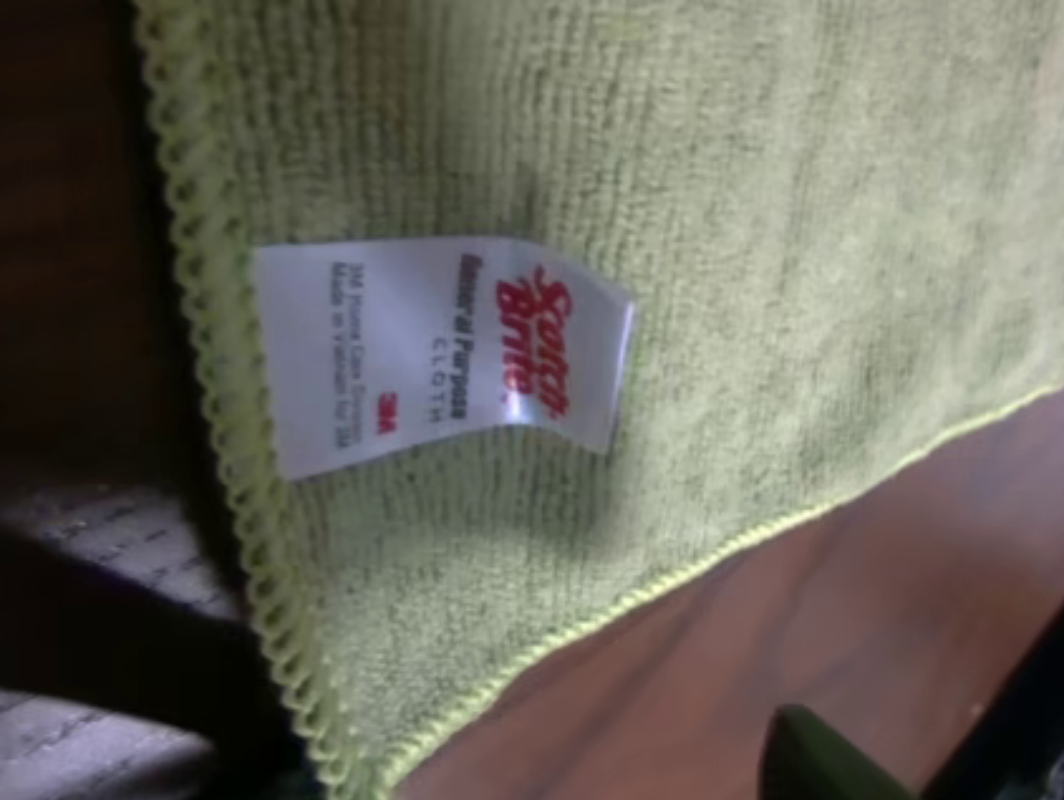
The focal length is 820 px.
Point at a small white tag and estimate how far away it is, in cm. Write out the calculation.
Position in the image: (445, 336)
Opposite edges: (438, 238), (456, 434)
Apparent span = √((456 - 438)² + (434 - 238)²) = 197 px
Real span ≈ 2.1 cm
Distance = focal length · real span / apparent span = 820 · 2.1 / 197 = 8.7 cm
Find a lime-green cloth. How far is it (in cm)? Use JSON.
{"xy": [886, 188], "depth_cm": 12.8}
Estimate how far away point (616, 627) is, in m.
0.130
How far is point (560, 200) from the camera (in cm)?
8.6
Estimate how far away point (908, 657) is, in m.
0.237
